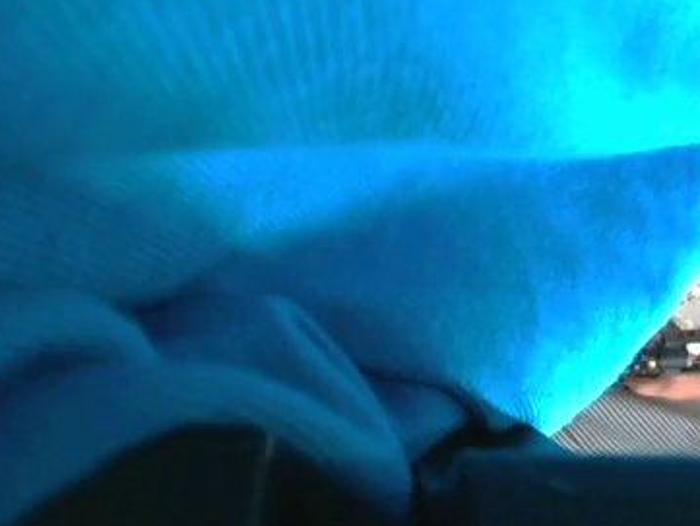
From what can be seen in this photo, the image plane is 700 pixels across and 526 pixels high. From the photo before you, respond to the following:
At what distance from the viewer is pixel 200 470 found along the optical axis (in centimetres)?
3.6

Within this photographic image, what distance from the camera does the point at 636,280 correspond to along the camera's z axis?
4.33 inches

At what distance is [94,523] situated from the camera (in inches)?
1.31

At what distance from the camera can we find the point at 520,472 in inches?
1.35

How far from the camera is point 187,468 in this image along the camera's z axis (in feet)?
0.12

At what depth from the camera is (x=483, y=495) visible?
35mm

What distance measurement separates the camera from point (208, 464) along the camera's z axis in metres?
0.04

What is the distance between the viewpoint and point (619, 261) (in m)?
0.11

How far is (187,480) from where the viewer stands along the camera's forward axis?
0.114 ft
